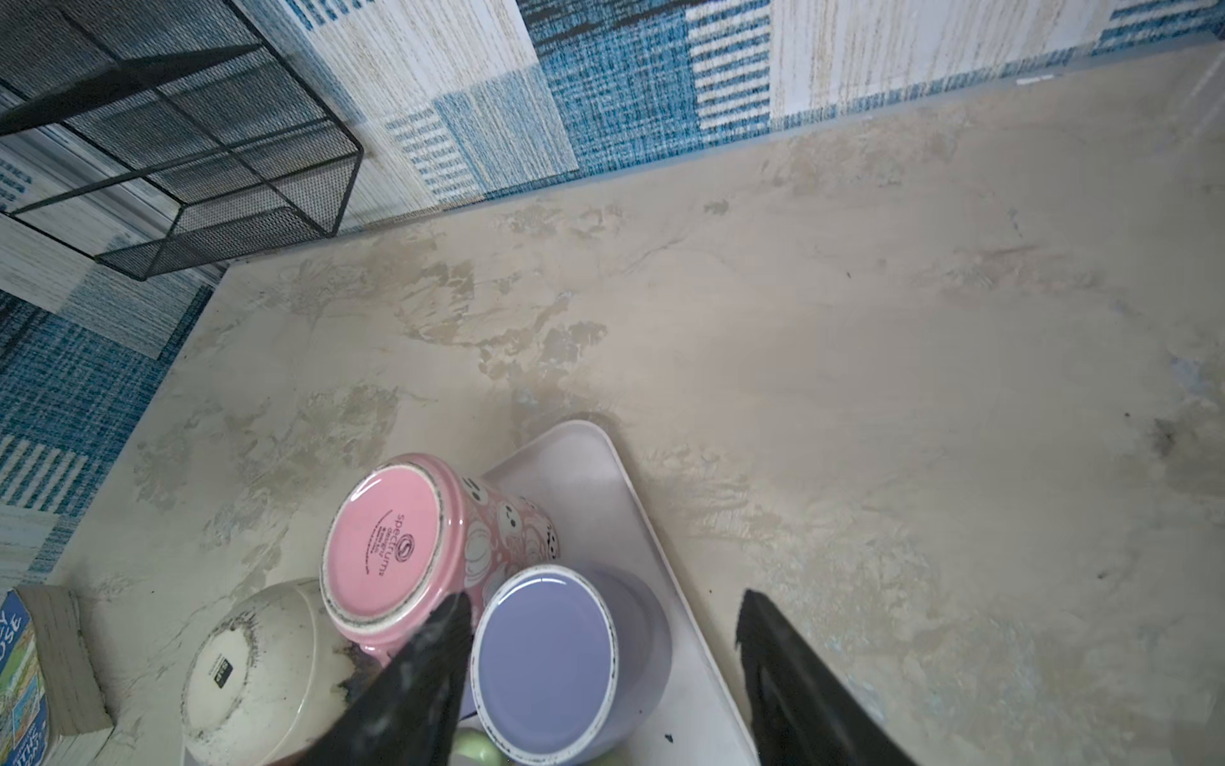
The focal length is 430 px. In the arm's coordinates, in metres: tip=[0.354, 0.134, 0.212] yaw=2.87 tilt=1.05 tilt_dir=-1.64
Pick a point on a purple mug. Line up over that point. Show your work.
Purple mug: pixel (543, 662)
Spot straight below the gripper: (706, 643)
Error right in the image ≈ -0.065 m
Error up in the image ≈ -0.009 m
Image right, in the arm's axes = (cos(yaw), sin(yaw)) = (cos(2.87), sin(2.87)) = (-0.963, 0.268)
Image up, in the arm's axes = (-sin(yaw), cos(yaw)) = (-0.268, -0.963)
Move = error right × image right + error up × image up = -0.065 × (-0.963, 0.268) + (-0.009) × (-0.268, -0.963) = (0.065, -0.009) m
New position = tip + move = (0.354, 0.134) + (0.065, -0.009) = (0.419, 0.125) m
Distance to move = √(0.065² + (-0.009)²) = 0.066 m
Lined up already (within 0.02 m)? 0.066 ≥ 0.02, so no
